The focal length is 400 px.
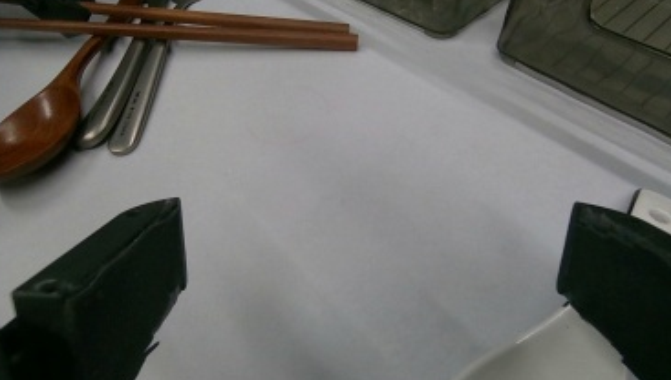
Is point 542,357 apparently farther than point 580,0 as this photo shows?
No

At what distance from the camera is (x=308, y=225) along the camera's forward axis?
0.487 ft

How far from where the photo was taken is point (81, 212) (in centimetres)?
15.9

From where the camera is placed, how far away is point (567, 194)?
0.149 meters

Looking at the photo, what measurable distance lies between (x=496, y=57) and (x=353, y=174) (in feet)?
0.337

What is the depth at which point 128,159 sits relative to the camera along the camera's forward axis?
17.4cm

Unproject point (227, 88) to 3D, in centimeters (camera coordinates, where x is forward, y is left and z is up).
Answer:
(19.9, 5.4, 5.1)

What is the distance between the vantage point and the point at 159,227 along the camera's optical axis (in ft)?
0.242

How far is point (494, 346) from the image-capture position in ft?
0.390

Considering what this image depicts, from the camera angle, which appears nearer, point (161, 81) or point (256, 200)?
point (256, 200)

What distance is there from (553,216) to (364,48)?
0.412ft

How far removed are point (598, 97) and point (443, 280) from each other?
0.372 feet

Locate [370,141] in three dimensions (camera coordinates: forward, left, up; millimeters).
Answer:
(171, -15, 21)

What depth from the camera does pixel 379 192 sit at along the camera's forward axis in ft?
0.508

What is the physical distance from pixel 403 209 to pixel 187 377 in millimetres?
91

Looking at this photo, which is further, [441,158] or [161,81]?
[161,81]

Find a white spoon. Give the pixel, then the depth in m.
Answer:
[549,355], 0.108 m

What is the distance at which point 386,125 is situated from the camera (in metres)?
0.176
